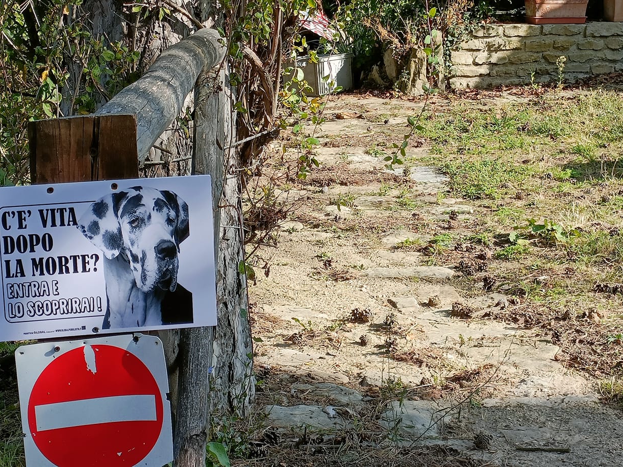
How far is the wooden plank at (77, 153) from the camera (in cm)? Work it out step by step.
Opposite edges: (30, 151), (137, 145)
Physical span ≈ 17.5 cm
Apparent span = √((137 - 30)² + (151 - 145)²) = 107 px
Focal length ≈ 840 px
Depth = focal length × physical span / apparent span = 840 × 17.5 / 107 = 137.4 cm
